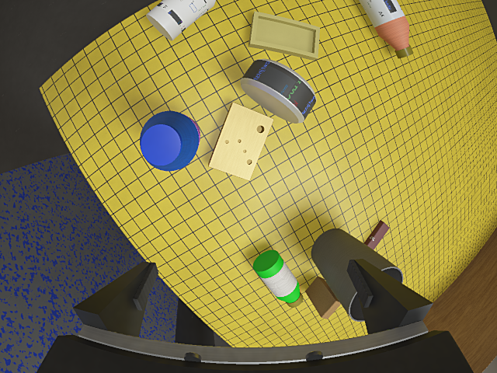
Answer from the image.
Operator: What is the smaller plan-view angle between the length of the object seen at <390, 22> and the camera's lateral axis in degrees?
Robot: 59 deg
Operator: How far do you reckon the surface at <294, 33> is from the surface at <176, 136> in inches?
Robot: 9.2 inches
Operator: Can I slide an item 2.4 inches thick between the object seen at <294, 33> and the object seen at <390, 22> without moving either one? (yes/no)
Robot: yes
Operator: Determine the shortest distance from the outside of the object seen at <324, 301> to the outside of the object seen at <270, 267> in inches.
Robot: 0.7 inches
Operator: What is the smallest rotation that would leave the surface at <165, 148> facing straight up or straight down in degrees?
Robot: 0 deg
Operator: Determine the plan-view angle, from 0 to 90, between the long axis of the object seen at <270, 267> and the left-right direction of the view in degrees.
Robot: 59 deg
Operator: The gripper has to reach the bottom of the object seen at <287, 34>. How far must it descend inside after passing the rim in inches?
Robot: 0.3 inches
